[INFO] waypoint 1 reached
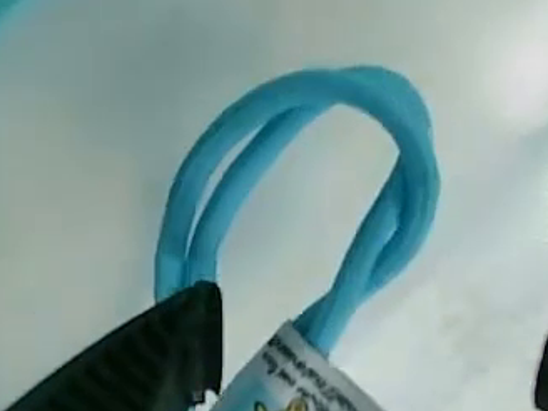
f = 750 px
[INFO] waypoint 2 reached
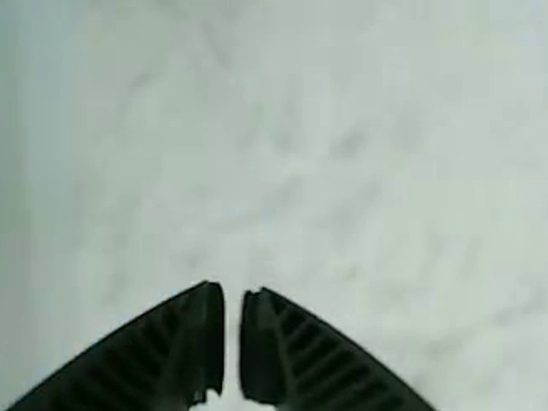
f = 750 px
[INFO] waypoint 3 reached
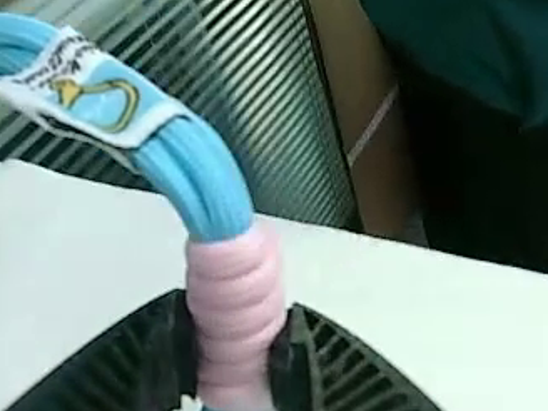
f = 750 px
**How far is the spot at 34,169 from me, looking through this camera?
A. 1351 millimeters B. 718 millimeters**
B.

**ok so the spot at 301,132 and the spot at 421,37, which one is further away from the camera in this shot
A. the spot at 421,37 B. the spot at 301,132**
B.

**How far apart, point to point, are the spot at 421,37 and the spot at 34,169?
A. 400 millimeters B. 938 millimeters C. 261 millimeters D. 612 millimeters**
A.

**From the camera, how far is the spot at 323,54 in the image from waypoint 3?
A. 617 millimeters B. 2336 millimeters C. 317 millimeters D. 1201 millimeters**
D.

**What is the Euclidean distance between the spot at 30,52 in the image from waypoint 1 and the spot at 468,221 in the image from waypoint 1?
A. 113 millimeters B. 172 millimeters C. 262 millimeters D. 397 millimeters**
A.

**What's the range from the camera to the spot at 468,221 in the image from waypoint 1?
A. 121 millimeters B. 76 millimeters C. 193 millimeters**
C.

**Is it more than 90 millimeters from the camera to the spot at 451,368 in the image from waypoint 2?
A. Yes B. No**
A.

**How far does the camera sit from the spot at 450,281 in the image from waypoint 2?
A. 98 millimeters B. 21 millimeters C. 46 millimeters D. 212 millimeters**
D.

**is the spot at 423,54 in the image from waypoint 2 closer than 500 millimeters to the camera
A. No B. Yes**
B.

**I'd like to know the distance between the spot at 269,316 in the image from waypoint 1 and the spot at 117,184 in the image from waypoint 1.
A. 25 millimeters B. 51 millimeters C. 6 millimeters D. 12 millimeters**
B.

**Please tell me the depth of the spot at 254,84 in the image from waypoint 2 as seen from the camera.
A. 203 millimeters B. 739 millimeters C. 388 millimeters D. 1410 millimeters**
A.

